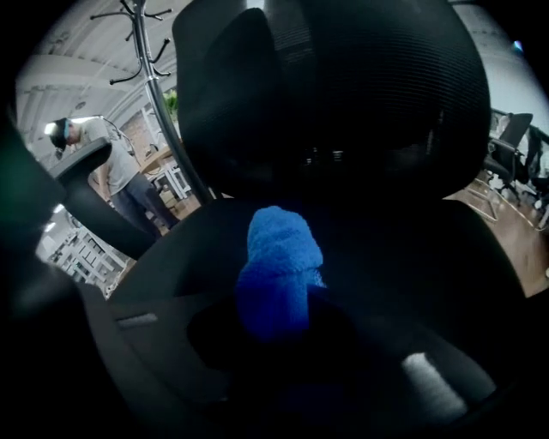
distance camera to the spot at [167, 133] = 306 millimeters.
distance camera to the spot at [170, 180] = 2099 millimeters.
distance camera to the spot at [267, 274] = 67 millimeters.
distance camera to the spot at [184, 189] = 2274 millimeters.
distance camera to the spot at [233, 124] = 147 millimeters.
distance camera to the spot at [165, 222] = 1059 millimeters.
